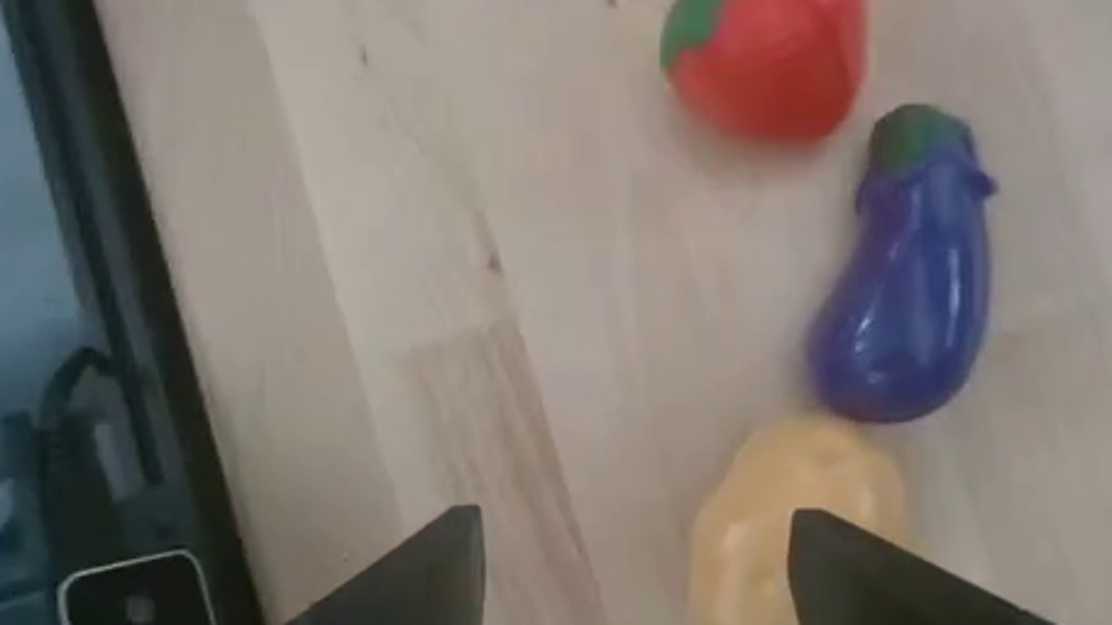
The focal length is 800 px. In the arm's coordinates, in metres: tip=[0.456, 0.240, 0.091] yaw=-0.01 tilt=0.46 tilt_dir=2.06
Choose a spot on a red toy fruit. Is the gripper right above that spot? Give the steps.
Red toy fruit: pixel (763, 32)
Going straight down, the gripper lands at: (699, 507)
Error right in the picture ≈ 0.014 m
Error up in the picture ≈ 0.097 m
Picture right, in the arm's axes = (cos(yaw), sin(yaw)) = (cos(-0.01), sin(-0.01)) = (1.000, -0.010)
Picture up, in the arm's axes = (-sin(yaw), cos(yaw)) = (0.010, 1.000)
Move = error right × picture right + error up × picture up = 0.014 × (1.000, -0.010) + 0.097 × (0.010, 1.000) = (0.015, 0.097) m
Goal = tip + move = (0.456, 0.240) + (0.015, 0.097) = (0.471, 0.337) m
Length of the move = √(0.015² + 0.097²) = 0.098 m
Lined up (within 0.02 m)? 0.098 ≥ 0.02, so no
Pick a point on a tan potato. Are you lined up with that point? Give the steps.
Tan potato: pixel (807, 465)
Going straight down, the gripper lands at: (699, 507)
Error right in the picture ≈ 0.023 m
Error up in the picture ≈ 0.010 m
Picture right, in the arm's axes = (cos(yaw), sin(yaw)) = (cos(-0.01), sin(-0.01)) = (1.000, -0.010)
Picture up, in the arm's axes = (-sin(yaw), cos(yaw)) = (0.010, 1.000)
Move = error right × picture right + error up × picture up = 0.023 × (1.000, -0.010) + 0.010 × (0.010, 1.000) = (0.023, 0.010) m
Goal = tip + move = (0.456, 0.240) + (0.023, 0.010) = (0.479, 0.250) m
Length of the move = √(0.023² + 0.010²) = 0.025 m
Lined up (within 0.02 m)? 0.025 ≥ 0.02, so no
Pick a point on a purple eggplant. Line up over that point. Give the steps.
Purple eggplant: pixel (900, 328)
Going straight down, the gripper lands at: (699, 507)
Error right in the picture ≈ 0.041 m
Error up in the picture ≈ 0.037 m
Picture right, in the arm's axes = (cos(yaw), sin(yaw)) = (cos(-0.01), sin(-0.01)) = (1.000, -0.010)
Picture up, in the arm's axes = (-sin(yaw), cos(yaw)) = (0.010, 1.000)
Move = error right × picture right + error up × picture up = 0.041 × (1.000, -0.010) + 0.037 × (0.010, 1.000) = (0.041, 0.037) m
Goal = tip + move = (0.456, 0.240) + (0.041, 0.037) = (0.497, 0.277) m
Length of the move = √(0.041² + 0.037²) = 0.055 m
Lined up to begin with (within 0.02 m)? 0.055 ≥ 0.02, so no
